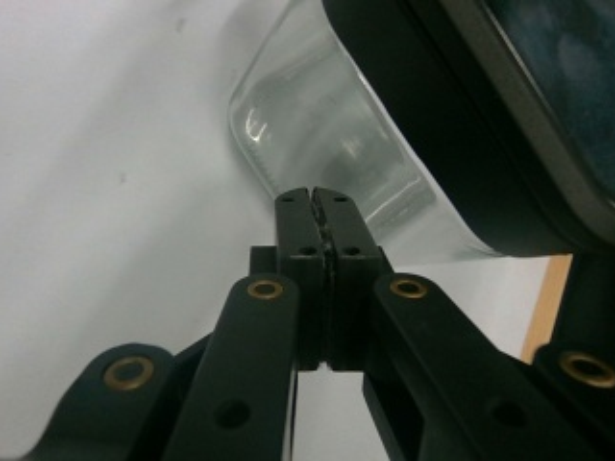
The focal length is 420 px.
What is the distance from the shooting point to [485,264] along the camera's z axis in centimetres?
17.4

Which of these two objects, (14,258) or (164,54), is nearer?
(14,258)

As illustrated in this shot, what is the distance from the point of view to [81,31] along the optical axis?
11.7 cm

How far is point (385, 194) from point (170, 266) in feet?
0.250

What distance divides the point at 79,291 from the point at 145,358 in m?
0.060

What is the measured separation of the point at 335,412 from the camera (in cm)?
13.5

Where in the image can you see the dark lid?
(491, 116)

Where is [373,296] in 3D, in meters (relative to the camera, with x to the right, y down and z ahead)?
(0.012, 0.012, 0.076)

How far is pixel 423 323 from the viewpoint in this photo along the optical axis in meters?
0.068

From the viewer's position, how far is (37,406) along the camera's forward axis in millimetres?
99

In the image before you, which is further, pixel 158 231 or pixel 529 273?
pixel 529 273

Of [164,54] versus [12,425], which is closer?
[12,425]

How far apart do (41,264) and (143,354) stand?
0.207 feet

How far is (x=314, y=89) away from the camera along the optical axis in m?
0.145

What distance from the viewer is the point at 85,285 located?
10.9cm

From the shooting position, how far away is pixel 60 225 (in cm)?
10.8

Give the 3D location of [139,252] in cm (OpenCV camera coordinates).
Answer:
(-4.8, 0.6, 11.6)

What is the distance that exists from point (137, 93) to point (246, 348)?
94 mm
